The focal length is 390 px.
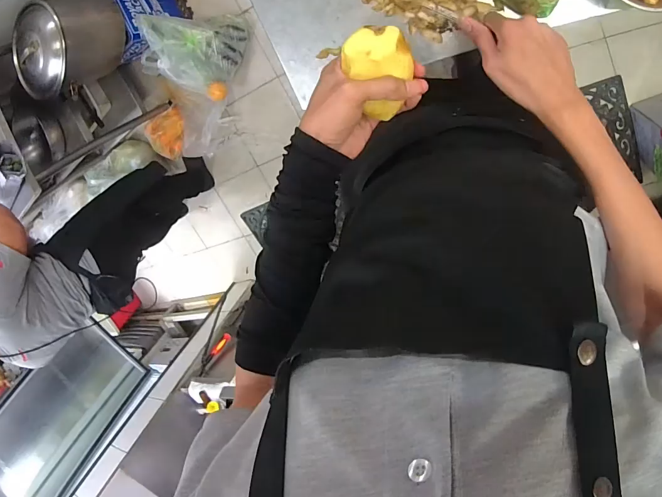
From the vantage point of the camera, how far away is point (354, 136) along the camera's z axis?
0.369 meters

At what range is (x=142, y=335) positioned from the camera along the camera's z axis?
2466 mm

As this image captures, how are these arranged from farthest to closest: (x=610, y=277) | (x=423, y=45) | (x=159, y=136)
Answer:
(x=159, y=136)
(x=423, y=45)
(x=610, y=277)

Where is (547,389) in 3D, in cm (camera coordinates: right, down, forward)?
(11.5, 7.8, 17.4)

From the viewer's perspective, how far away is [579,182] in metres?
0.351

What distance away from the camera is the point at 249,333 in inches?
15.98

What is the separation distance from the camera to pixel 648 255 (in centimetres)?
27.8

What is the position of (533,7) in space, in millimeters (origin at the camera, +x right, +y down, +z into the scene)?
(231, -265, 327)

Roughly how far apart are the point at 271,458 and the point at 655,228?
38.2cm

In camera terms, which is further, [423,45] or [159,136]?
[159,136]

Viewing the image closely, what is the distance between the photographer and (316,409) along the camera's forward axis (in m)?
0.222

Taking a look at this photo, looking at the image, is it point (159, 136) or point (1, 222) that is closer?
point (1, 222)

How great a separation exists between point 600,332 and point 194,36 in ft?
4.637

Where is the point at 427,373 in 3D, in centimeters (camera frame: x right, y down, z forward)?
(5.5, 7.3, 21.0)

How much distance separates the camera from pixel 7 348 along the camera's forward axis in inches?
33.52

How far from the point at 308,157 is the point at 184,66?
1.171 meters

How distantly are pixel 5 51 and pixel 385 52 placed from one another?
154.0cm

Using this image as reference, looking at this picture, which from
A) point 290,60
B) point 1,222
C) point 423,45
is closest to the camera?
point 423,45

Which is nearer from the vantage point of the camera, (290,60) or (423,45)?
(423,45)

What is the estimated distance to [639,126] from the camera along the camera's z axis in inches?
38.64

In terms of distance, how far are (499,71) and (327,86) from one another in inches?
6.87

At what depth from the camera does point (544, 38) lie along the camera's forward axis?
0.988ft

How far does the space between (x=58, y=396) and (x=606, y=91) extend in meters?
3.101
